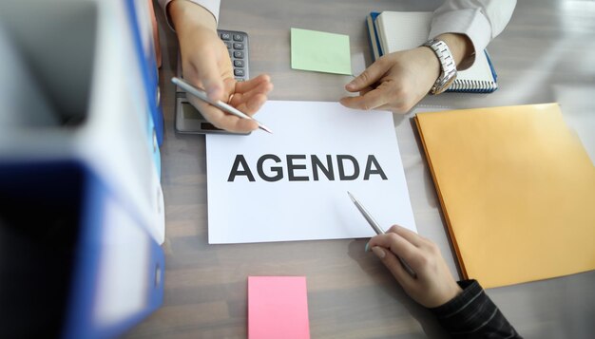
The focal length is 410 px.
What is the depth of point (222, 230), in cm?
47.9
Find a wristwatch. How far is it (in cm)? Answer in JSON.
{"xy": [444, 65], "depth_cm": 58.5}
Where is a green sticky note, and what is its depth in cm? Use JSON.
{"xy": [320, 51], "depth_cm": 61.4}
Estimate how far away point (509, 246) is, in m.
0.537
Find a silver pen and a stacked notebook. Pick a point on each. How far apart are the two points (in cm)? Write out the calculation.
Silver pen: at (216, 103), depth ≈ 45.7 cm
Stacked notebook: at (415, 36), depth ≈ 64.2 cm
Difference across the image ≈ 30.6 cm
Depth difference = 64.2 - 45.7 = 18.5 cm
Straight-line distance = sqrt(difference across the image^2 + depth difference^2) = sqrt(30.6^2 + 18.5^2) = 35.8 cm
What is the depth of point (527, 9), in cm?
75.5
